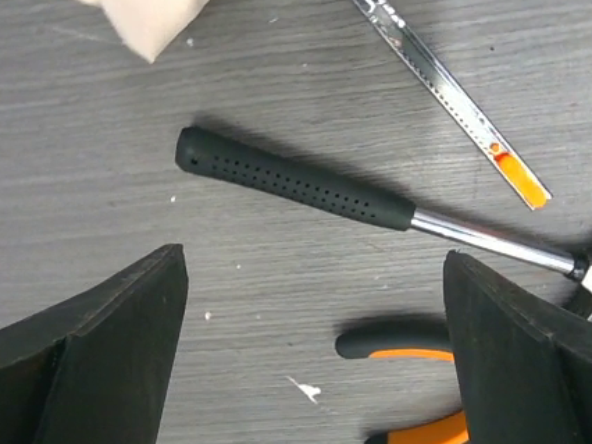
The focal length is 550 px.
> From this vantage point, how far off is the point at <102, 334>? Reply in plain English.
Around 0.094 m.
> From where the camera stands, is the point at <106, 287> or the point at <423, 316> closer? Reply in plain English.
The point at <106, 287> sits closer.
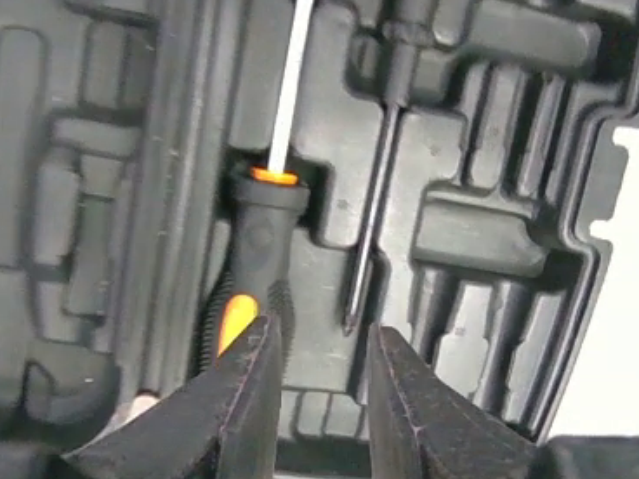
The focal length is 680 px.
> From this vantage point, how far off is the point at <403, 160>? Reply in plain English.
Around 0.230 m.
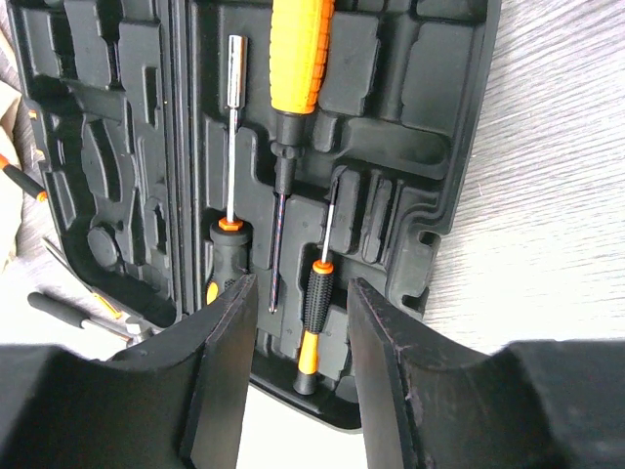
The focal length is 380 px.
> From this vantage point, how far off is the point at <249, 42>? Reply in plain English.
Around 0.186 m.
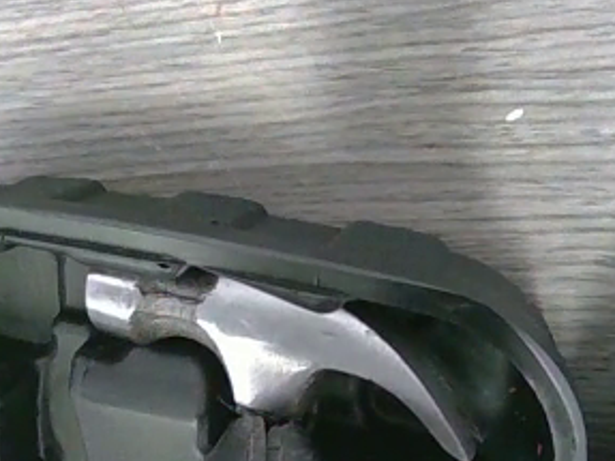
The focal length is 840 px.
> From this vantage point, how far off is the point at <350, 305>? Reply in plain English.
Around 0.138 m.
